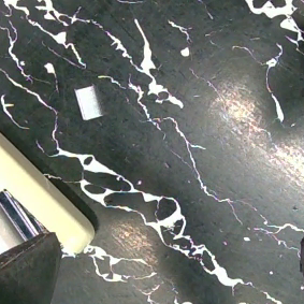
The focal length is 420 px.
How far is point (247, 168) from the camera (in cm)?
28.7
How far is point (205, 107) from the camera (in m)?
0.28
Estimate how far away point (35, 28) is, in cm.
27.4
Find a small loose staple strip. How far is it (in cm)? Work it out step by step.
Position in the image: (88, 100)
Opposite edges: (83, 88), (93, 118)
Size in the image = √((93 - 83)² + (118 - 88)²) = 32 px
True size ≈ 2.1 cm
Depth = focal length · true size / size in the image = 420 · 2.1 / 32 = 27.6 cm
